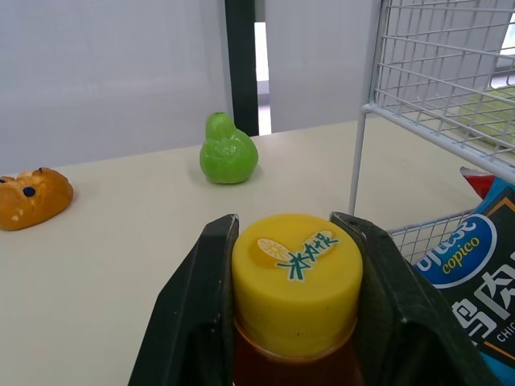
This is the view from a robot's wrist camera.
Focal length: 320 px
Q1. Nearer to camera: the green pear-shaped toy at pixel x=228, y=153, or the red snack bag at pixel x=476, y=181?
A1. The red snack bag is closest.

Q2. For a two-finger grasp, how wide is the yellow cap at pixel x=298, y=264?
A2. Probably around 0.027 m.

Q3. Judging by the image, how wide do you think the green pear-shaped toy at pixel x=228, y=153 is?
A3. Probably around 0.068 m.

